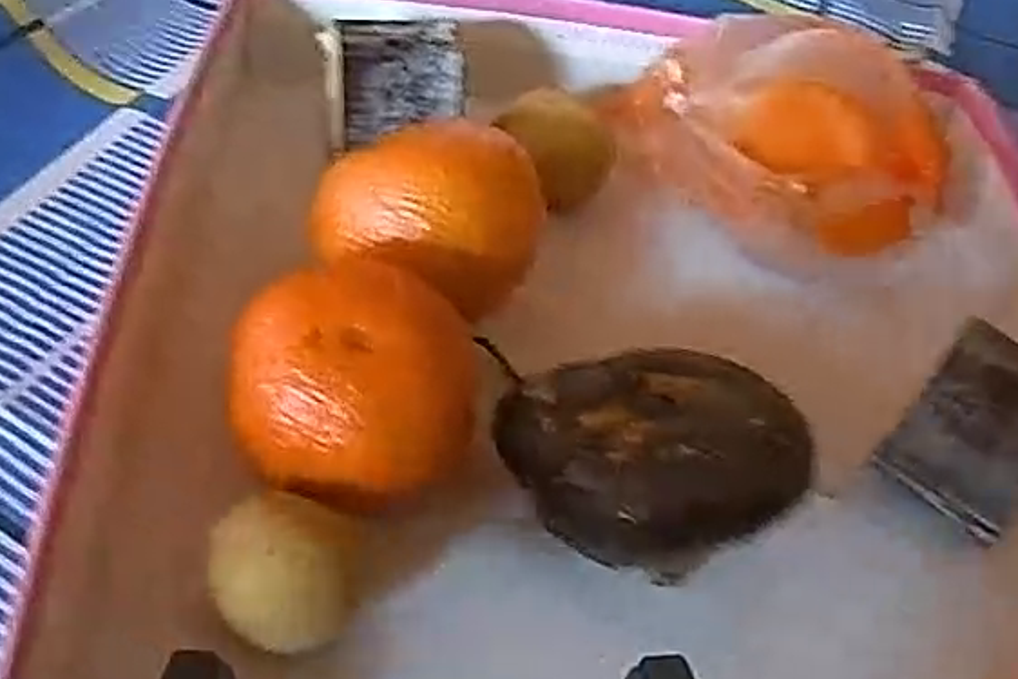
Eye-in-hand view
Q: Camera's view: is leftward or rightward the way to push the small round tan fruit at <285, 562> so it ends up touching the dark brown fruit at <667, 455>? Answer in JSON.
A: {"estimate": "rightward"}
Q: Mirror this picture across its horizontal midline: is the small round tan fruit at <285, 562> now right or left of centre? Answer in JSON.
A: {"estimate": "left"}
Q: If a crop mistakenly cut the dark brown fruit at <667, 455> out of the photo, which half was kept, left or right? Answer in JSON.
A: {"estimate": "left"}
